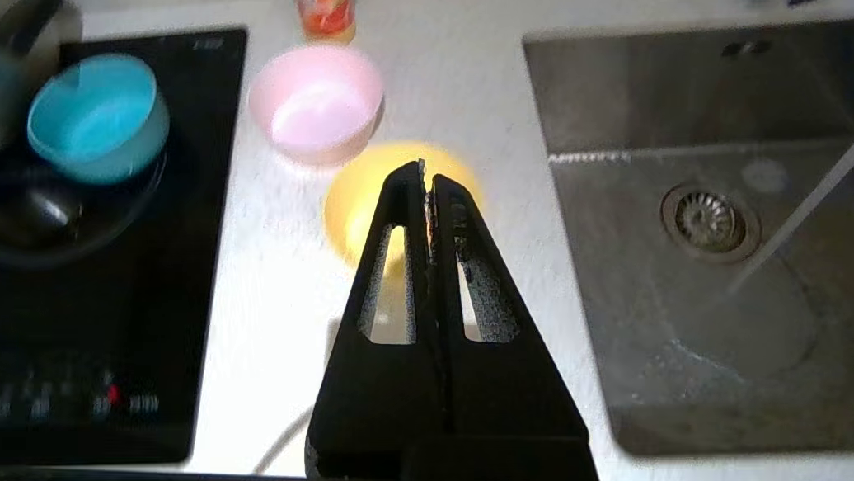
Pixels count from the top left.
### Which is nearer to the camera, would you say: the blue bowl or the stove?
the stove

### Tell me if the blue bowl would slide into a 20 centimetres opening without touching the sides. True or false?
true

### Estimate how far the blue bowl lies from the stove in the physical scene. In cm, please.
17.6 centimetres

